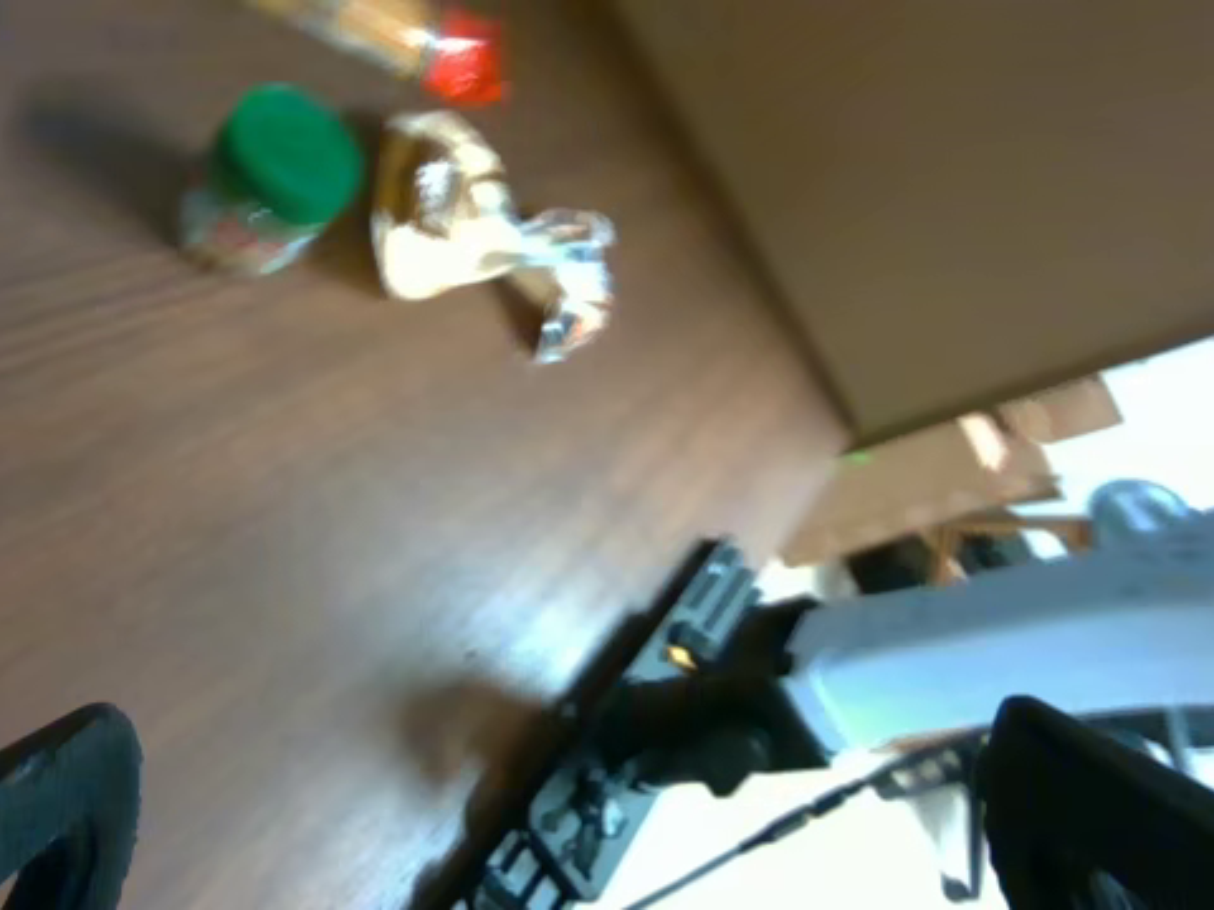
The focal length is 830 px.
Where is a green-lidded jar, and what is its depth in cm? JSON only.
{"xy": [282, 175], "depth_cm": 39.2}
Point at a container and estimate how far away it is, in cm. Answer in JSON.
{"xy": [433, 41], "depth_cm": 58.7}
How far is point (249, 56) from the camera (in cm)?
50.6
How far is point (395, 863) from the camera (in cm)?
40.7
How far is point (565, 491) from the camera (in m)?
0.573
